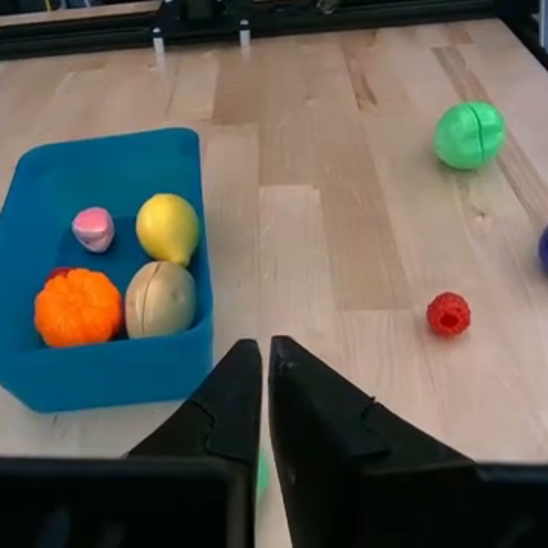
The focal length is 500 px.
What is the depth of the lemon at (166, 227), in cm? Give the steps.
Actual size ~ 4.2 cm
Opposite edges: (137, 220), (198, 235)
Size in the image = sqrt((198 - 137)**2 + (235 - 220)**2) = 63 px
Distance = focal length * actual size / size in the image = 500 * 4.2 / 63 = 33.3 cm
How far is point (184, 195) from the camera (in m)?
0.375
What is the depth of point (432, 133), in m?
0.430
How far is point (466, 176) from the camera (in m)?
0.384
